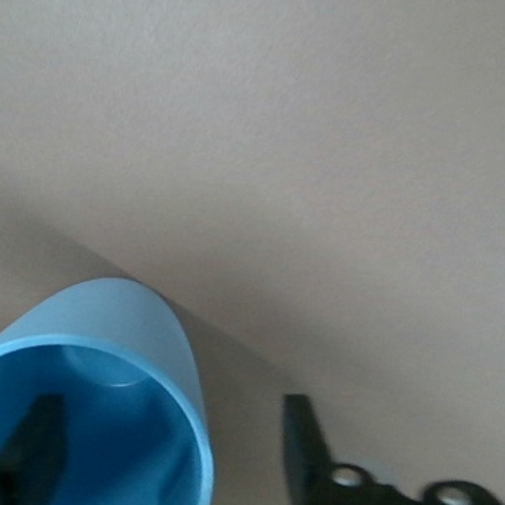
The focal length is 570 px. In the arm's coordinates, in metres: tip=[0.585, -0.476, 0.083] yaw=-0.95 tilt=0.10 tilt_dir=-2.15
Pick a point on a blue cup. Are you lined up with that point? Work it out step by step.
Blue cup: at (103, 393)
Going straight down, the gripper lands at: (176, 332)
Gap right in the image ≈ -0.030 m
Gap up in the image ≈ -0.023 m
Image right, in the arm's axes = (cos(yaw), sin(yaw)) = (cos(-0.95), sin(-0.95)) = (0.582, -0.813)
Image up, in the arm's axes = (-sin(yaw), cos(yaw)) = (0.813, 0.582)
Move = gap right × image right + gap up × image up = -0.030 × (0.582, -0.813) + (-0.023) × (0.813, 0.582) = (-0.036, 0.011) m
Target = tip + move = (0.585, -0.476) + (-0.036, 0.011) = (0.549, -0.465) m
Length of the move = √((-0.036)² + 0.011²) = 0.038 m
Lined up (within 0.02 m)? 0.038 ≥ 0.02, so no
